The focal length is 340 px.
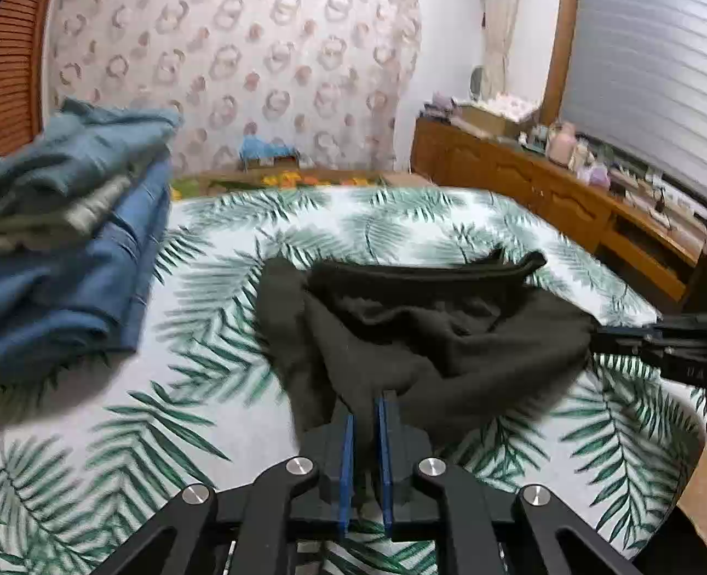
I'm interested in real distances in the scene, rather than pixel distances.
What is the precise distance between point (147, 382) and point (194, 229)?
0.189 metres

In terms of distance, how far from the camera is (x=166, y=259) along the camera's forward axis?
0.866 ft

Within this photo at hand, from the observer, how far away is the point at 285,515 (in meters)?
0.058

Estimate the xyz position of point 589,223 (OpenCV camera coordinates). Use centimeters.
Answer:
(97.1, -29.0, 114.5)

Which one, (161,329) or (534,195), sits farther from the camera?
(534,195)

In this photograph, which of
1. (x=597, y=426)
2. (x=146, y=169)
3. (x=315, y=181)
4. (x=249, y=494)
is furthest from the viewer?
(x=315, y=181)

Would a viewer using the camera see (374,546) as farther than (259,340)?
No

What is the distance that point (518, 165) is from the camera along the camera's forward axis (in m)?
1.441

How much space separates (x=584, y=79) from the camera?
51.38 inches

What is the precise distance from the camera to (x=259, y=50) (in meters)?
1.519

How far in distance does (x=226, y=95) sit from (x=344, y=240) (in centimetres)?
181.0

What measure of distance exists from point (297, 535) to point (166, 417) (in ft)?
0.396

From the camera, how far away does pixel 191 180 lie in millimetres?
1223

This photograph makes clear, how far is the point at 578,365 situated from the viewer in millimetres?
197

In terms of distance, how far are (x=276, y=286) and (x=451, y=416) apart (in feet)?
0.433

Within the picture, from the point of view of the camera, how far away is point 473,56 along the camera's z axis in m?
1.899

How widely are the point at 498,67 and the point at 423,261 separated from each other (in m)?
2.153

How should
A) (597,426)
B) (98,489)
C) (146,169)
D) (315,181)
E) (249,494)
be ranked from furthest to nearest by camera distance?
(315,181) > (146,169) > (597,426) > (98,489) > (249,494)

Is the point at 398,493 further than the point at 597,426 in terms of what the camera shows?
No

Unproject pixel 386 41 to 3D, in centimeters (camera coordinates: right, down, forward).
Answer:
(18.6, -153.5, 169.6)

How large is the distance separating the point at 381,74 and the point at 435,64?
42.0 centimetres

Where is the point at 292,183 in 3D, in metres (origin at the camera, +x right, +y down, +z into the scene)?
(-0.235, -0.402, 1.257)

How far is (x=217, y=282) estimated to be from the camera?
244 millimetres
